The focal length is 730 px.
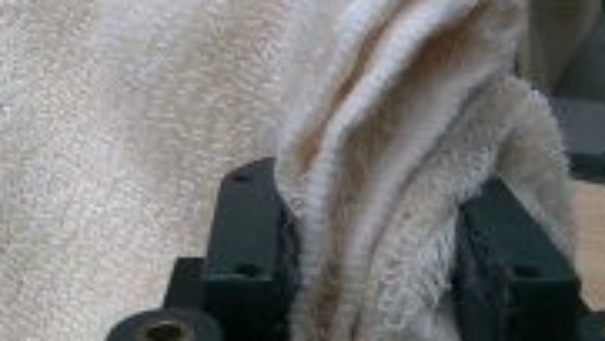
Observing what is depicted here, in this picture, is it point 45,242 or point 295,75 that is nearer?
point 295,75

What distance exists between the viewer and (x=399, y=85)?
94 mm

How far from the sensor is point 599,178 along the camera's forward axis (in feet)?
4.596

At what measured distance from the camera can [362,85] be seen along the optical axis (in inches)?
3.59

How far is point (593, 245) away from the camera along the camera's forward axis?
0.454 meters

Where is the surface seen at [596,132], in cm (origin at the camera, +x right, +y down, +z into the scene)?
(61.2, -8.0, 151.9)

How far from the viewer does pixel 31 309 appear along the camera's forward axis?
0.128 meters

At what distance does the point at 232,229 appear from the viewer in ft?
0.281

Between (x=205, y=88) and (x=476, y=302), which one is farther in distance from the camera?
(x=205, y=88)

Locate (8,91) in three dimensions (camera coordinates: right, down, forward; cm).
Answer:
(-6.1, -1.6, 15.0)

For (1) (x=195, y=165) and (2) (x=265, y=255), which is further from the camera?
(1) (x=195, y=165)

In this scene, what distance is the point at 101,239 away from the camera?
0.133m

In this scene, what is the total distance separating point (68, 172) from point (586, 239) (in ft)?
1.284

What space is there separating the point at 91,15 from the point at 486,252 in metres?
0.105

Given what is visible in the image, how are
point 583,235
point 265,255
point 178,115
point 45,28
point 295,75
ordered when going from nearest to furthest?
point 265,255, point 295,75, point 178,115, point 45,28, point 583,235

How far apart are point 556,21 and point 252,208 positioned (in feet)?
5.432

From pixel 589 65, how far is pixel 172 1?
69.50 inches

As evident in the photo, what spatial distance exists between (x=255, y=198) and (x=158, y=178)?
44mm

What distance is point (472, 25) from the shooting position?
9.5 centimetres

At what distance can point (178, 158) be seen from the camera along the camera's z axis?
0.129 meters

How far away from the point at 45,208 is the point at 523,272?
0.095 m

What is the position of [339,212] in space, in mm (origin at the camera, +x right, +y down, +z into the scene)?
(5, 5, 92)

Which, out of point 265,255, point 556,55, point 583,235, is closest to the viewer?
point 265,255
